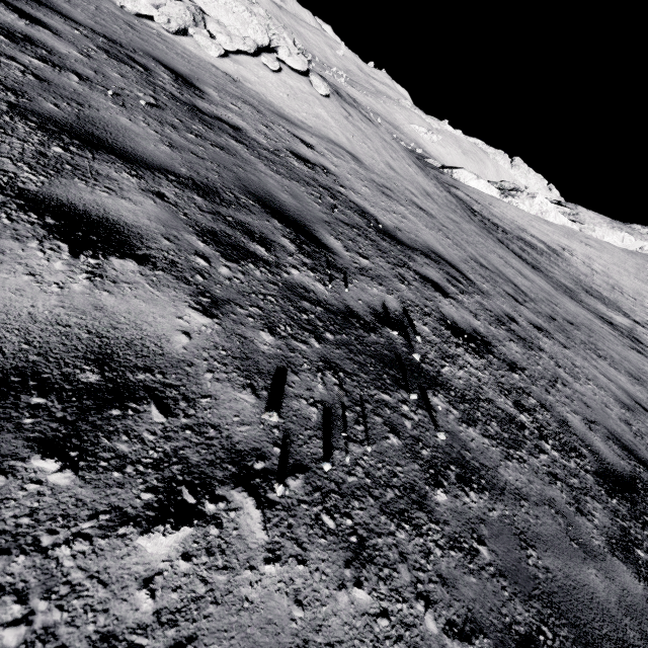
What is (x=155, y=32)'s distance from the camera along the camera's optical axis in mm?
7016

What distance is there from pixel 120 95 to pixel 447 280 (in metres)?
4.79

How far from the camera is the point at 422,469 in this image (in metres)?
1.74

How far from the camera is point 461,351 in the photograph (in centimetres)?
348

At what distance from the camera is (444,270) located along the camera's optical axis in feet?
18.5

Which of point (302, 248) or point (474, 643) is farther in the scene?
point (302, 248)

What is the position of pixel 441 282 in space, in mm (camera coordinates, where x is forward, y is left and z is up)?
(4965, -1808, 628)

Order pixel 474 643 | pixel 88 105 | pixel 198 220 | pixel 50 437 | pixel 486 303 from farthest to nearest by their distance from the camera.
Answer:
pixel 486 303
pixel 88 105
pixel 198 220
pixel 474 643
pixel 50 437

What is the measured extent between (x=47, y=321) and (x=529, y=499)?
9.27ft

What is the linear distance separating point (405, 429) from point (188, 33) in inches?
411

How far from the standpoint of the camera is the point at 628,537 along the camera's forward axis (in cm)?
261

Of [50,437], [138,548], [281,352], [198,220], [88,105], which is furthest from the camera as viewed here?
[88,105]

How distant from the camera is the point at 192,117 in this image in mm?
4160

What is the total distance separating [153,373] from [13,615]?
72 centimetres

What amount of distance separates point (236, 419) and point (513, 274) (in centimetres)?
1112

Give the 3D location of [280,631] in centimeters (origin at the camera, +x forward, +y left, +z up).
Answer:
(90, 12, -85)

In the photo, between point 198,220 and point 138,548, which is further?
point 198,220

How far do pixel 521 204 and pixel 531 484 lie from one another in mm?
31906

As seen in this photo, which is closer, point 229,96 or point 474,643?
point 474,643

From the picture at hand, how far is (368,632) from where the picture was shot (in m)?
1.00

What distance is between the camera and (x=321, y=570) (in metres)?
1.05

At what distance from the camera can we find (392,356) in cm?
256

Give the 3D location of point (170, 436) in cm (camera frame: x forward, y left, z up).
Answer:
(113, 54, -39)
